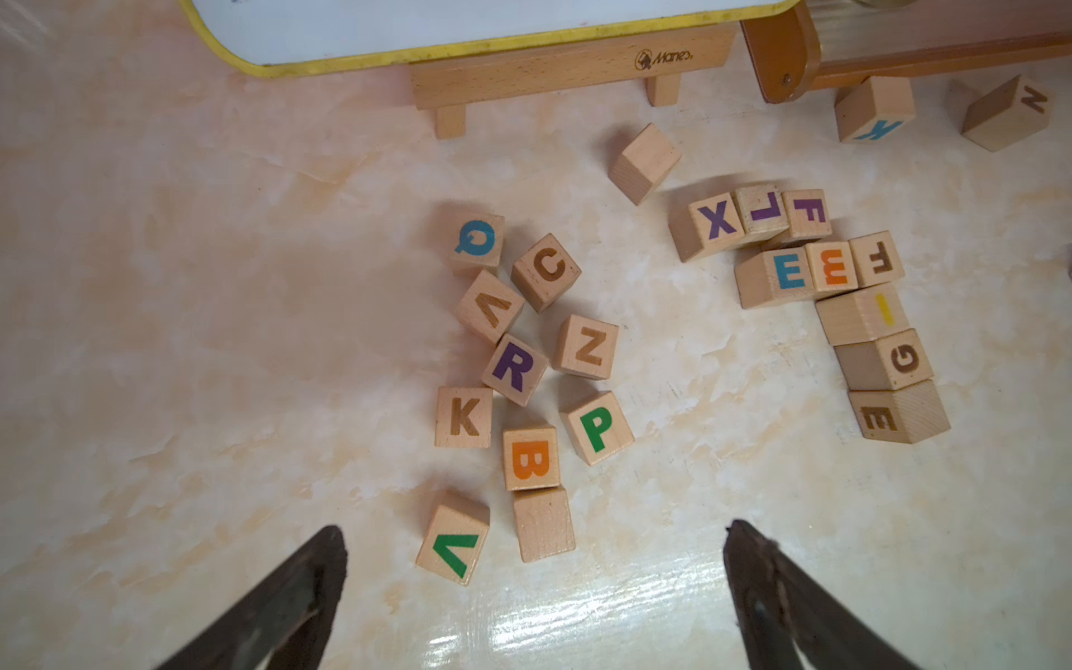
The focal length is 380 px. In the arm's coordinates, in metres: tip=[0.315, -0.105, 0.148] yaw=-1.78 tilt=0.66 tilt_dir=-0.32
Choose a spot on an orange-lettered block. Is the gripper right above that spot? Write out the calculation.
Orange-lettered block: at (530, 445)
Going straight down, the gripper lands at: (513, 469)
Offset right in the image ~ 0.009 m
Offset up in the image ~ 0.011 m
Image right, in the arm's axes = (cos(yaw), sin(yaw)) = (cos(-1.78), sin(-1.78)) = (-0.208, -0.978)
Image up, in the arm's axes = (-sin(yaw), cos(yaw)) = (0.978, -0.208)
Move = offset right * image right + offset up * image up = 0.009 * (-0.208, -0.978) + 0.011 * (0.978, -0.208) = (0.009, -0.011) m
New position = tip + move = (0.315, -0.105) + (0.009, -0.011) = (0.324, -0.116) m
Length of the move = sqrt(0.009**2 + (-0.011)**2) = 0.014 m
Lined up (within 0.02 m)? 0.014 < 0.02, so yes
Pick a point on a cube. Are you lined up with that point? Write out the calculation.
Cube: at (649, 157)
Going straight down, the gripper lands at: (513, 469)
Offset right in the image ~ 0.086 m
Offset up in the image ~ 0.175 m
Image right, in the arm's axes = (cos(yaw), sin(yaw)) = (cos(-1.78), sin(-1.78)) = (-0.208, -0.978)
Image up, in the arm's axes = (-sin(yaw), cos(yaw)) = (0.978, -0.208)
Move = offset right * image right + offset up * image up = 0.086 * (-0.208, -0.978) + 0.175 * (0.978, -0.208) = (0.153, -0.121) m
New position = tip + move = (0.315, -0.105) + (0.153, -0.121) = (0.468, -0.226) m
Length of the move = sqrt(0.153**2 + (-0.121)**2) = 0.195 m
Lined up (within 0.02 m)? 0.195 >= 0.02, so no
